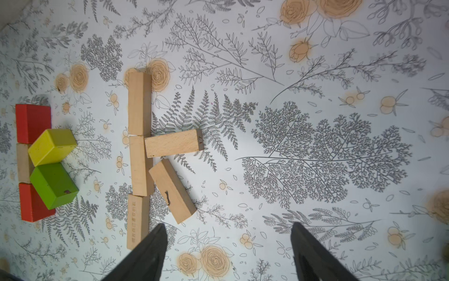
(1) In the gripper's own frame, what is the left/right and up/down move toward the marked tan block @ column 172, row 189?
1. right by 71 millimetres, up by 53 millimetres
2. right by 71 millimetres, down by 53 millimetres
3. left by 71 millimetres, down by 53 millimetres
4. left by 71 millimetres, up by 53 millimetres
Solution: 3
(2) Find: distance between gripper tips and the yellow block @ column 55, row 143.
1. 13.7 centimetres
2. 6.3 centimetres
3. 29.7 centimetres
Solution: 3
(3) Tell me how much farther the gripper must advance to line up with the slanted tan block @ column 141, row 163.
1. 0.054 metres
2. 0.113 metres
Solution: 2
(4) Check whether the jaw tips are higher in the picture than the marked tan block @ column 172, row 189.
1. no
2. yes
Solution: 1
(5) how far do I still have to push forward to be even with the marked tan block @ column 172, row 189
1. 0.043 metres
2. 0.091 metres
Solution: 2
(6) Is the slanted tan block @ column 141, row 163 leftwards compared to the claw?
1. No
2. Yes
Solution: 2
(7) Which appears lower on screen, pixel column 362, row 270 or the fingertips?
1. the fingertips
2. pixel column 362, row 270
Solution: 2
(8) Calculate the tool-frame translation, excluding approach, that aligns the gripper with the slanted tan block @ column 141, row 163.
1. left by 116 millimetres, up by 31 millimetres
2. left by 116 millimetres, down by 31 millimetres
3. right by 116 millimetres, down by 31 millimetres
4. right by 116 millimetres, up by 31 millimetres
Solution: 2
